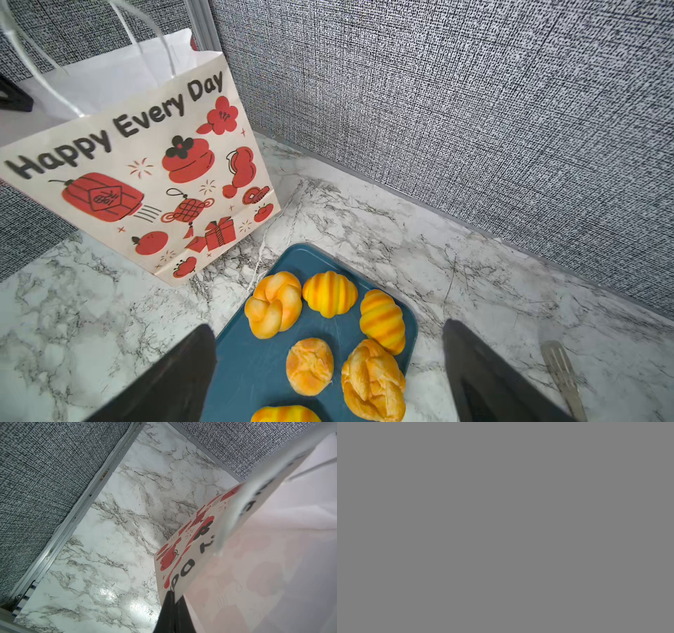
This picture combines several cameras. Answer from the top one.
From the hand's current position, the blue tray at x=255, y=372 is to the left.
In the tool frame, the up-or-down offset from the tool line to the blue tray at x=255, y=372 is 28.1 cm down.
For the fingers to line up with the bread at x=330, y=294, the hand should shift 0.1 cm to the right.
Projected onto the approach axis, the distance from the fingertips to the bread at x=330, y=294 comes to 21.6 cm.
Ignoring sideways offset, the blue tray at x=255, y=372 is ahead of the fingertips along the tool axis by 14.9 cm.
